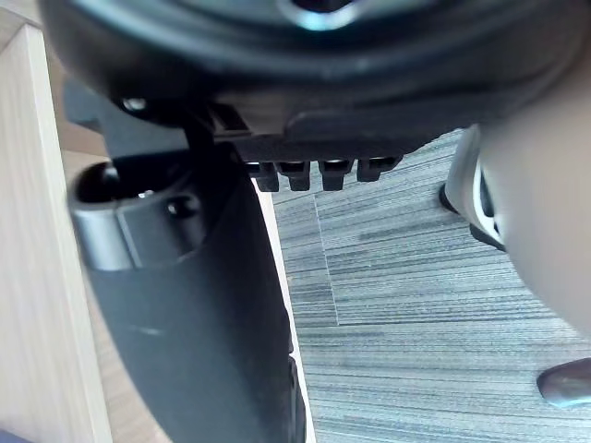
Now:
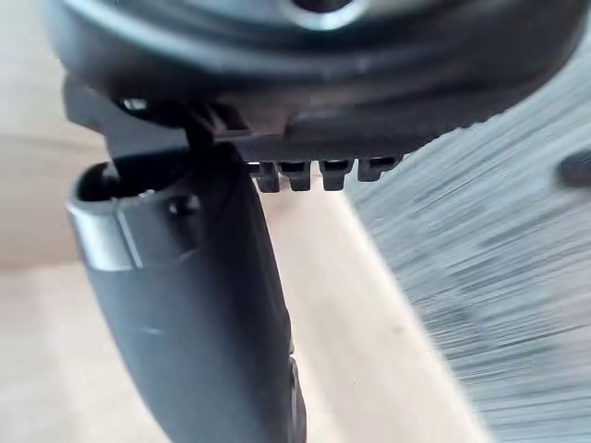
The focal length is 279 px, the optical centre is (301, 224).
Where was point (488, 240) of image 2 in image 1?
[370, 229]
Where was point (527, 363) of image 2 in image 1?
[369, 336]
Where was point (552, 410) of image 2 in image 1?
[377, 377]
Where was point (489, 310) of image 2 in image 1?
[354, 288]
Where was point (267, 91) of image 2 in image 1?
on the gripper
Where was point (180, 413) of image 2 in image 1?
on the gripper
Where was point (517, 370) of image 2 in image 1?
[360, 340]
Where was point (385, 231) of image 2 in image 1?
[291, 199]
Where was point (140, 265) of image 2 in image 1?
on the gripper
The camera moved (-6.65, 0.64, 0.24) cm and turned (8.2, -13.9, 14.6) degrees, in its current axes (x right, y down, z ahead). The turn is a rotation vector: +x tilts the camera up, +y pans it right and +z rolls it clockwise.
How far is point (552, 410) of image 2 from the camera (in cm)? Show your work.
Match in image 1: (377, 377)
Lens distortion: too large to triangulate
Estimated depth ≈ 51.0 cm
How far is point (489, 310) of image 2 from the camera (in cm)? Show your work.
Match in image 1: (354, 288)
Lens distortion: small
Without the rotation = (354, 288) rotated by (-8.2, 13.9, -14.6) degrees = (455, 312)
Disparity in x = 455 - 489 = -34 px
Pixels from centre = 455 - 301 = 154 px
Depth = (focal length * move right - pixels from centre * move ahead) / disparity = (279 * (-6.65) - 154 * 0.24) / (-34) = (-1855.35 - 36.96) / (-34) = -1892.31 / (-34) = 55.7 cm
